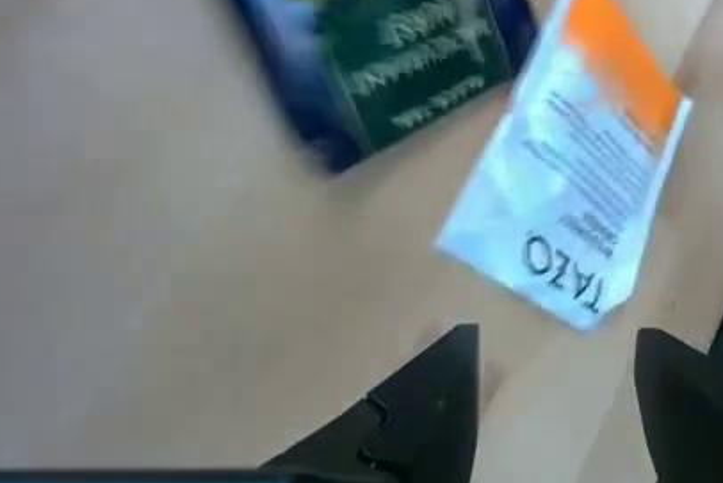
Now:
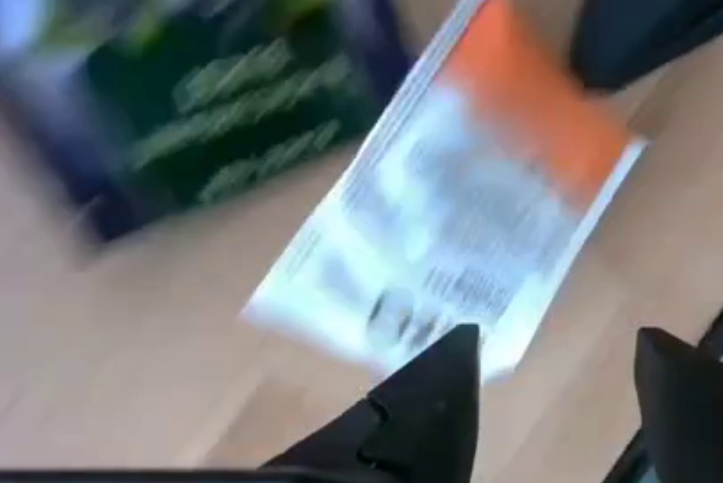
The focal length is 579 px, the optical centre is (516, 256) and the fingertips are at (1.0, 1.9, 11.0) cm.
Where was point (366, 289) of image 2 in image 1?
[521, 227]
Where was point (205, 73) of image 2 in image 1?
[399, 21]
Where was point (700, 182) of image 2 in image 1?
out of view
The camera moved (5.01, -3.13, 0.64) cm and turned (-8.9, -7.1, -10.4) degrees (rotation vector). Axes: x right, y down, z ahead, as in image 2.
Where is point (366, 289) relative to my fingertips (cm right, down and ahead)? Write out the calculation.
In image 1: (521, 227)
Lens distortion: small
Without the rotation = (521, 227) rotated by (8.9, 7.1, 10.4) degrees = (607, 143)
Shift in x = 607 − 366 = 241 px
Pixels from centre = 607 − 516 = 91 px
Depth = (focal length × move right − pixels from centre × move ahead) / shift = (579 × 5.01 − 91 × 0.64) / 241 = (2900.79 − 58.24) / 241 = 2842.55 / 241 = 11.8 cm
Right of the camera = (x − centre x) × depth / focal length = (366 − 516) × 11.8 / 579 = -3.1 cm
Down from the camera = (y − centre y) × depth / focal length = (289 − 256) × 11.8 / 579 = 0.7 cm
From the fingertips = (right, down, depth) − fingertips = (-3.1, 0.7, 11.8) − (1.0, 1.9, 11.0) = (-4.1, -1.2, 0.8) cm
Would closing now pinch that exact spot? maybe
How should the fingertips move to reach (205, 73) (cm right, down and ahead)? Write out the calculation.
In image 1: (399, 21)
Lens distortion: small
Without the rotation = (399, 21) rotated by (8.9, 7.1, 10.4) degrees = (521, -100)
Shift in x = 521 − 205 = 316 px
Pixels from centre = 521 − 516 = 5 px
Depth = (focal length × move right − pixels from centre × move ahead) / shift = (579 × 5.01 − 5 × 0.64) / 316 = (2900.79 − 3.2) / 316 = 2897.59 / 316 = 9.2 cm
Right of the camera = (x − centre x) × depth / focal length = (205 − 516) × 9.2 / 579 = -4.9 cm
Down from the camera = (y − centre y) × depth / focal length = (73 − 256) × 9.2 / 579 = -2.9 cm
From the fingertips = (right, down, depth) − fingertips = (-4.9, -2.9, 9.2) − (1.0, 1.9, 11.0) = (-5.9, -4.8, -1.8) cm
Would closing now pinch that exact spot? no
